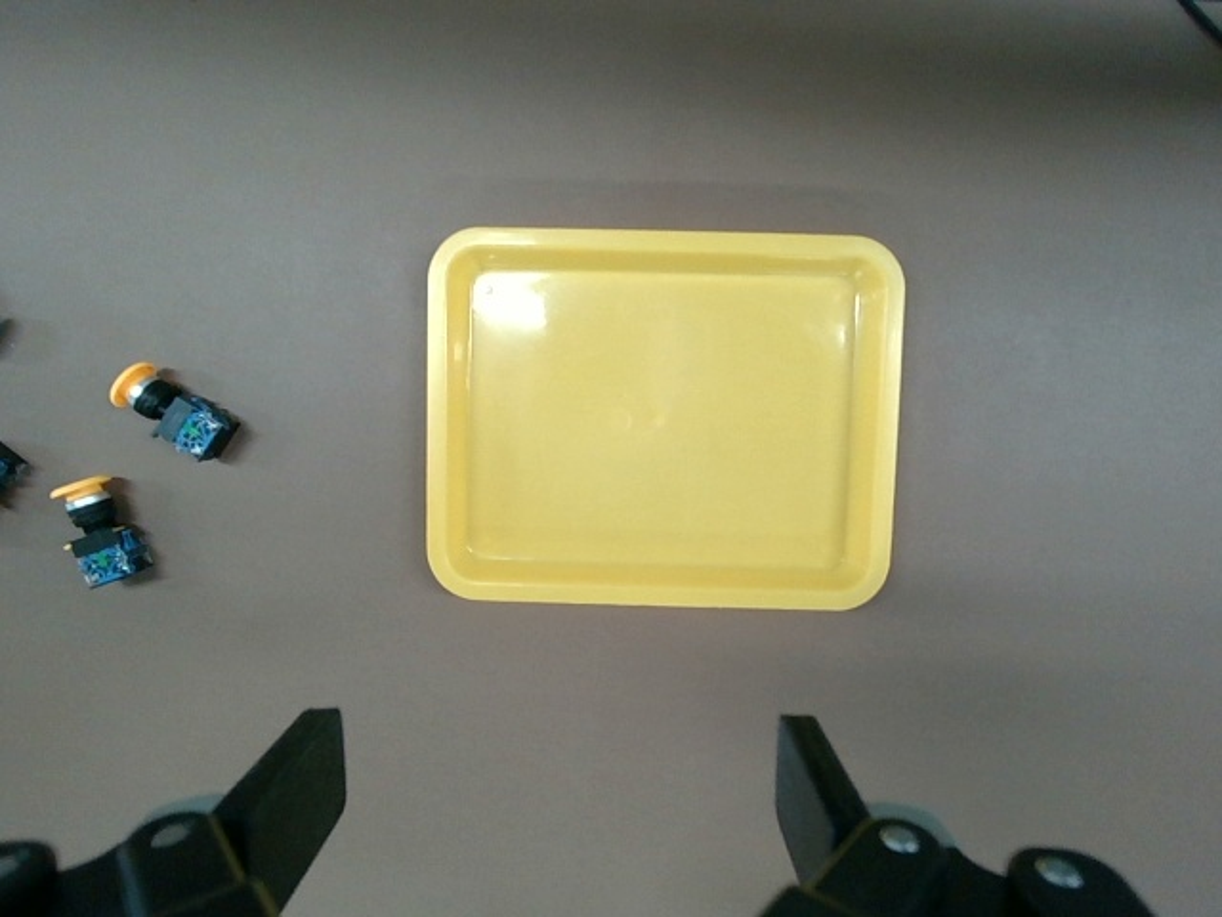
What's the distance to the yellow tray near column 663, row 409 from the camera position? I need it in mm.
553 millimeters
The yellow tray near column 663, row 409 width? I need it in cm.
33.8 centimeters
